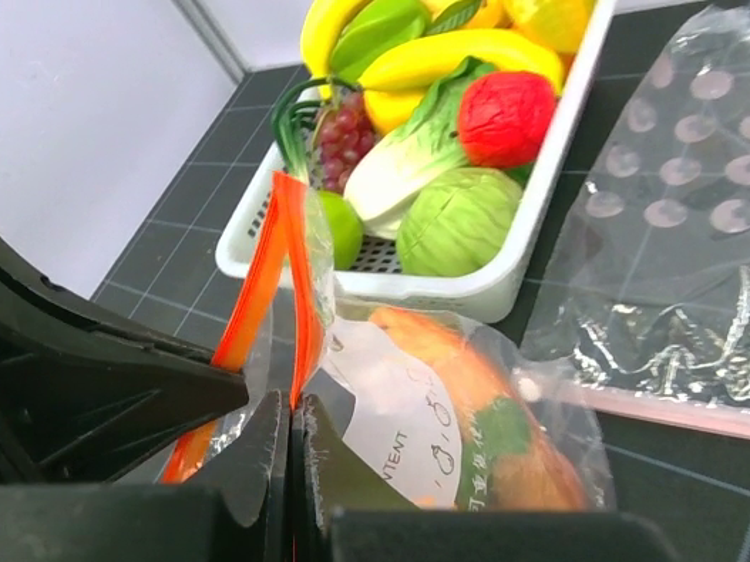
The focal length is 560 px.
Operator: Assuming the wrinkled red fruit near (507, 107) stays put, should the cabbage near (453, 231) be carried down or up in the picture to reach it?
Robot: Up.
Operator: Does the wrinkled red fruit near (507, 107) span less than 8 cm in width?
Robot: Yep.
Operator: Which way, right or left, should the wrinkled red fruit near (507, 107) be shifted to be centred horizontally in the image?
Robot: Left.
